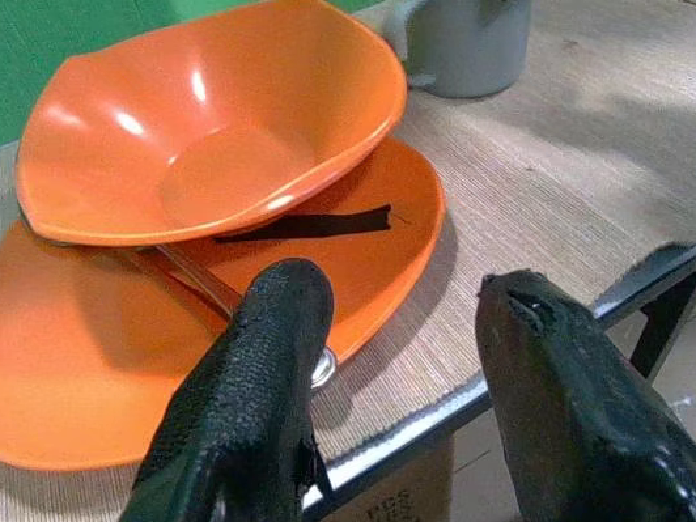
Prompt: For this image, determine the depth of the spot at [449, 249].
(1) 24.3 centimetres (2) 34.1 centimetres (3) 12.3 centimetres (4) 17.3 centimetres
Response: (1) 24.3 centimetres

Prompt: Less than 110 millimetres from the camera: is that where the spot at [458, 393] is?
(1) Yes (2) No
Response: (2) No

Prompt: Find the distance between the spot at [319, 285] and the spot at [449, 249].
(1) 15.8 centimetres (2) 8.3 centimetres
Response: (1) 15.8 centimetres

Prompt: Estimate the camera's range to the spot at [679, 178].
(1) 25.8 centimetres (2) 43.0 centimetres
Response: (1) 25.8 centimetres

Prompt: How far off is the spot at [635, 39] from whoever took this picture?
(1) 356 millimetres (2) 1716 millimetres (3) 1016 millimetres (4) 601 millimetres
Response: (1) 356 millimetres

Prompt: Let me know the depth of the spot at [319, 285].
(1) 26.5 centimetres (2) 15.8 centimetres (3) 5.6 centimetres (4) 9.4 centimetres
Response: (4) 9.4 centimetres

